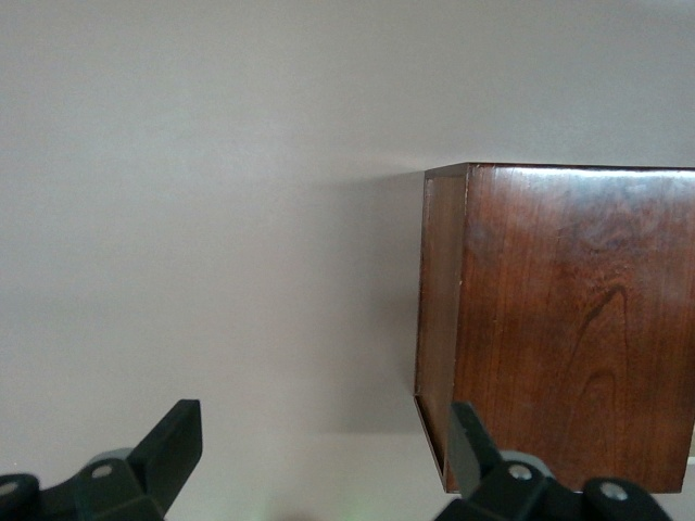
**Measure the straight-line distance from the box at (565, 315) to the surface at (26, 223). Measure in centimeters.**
approximately 71.8cm

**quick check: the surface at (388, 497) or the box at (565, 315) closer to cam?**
the box at (565, 315)

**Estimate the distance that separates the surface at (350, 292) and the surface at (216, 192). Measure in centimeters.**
approximately 24.1cm

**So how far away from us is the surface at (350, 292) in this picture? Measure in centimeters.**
approximately 62.8cm

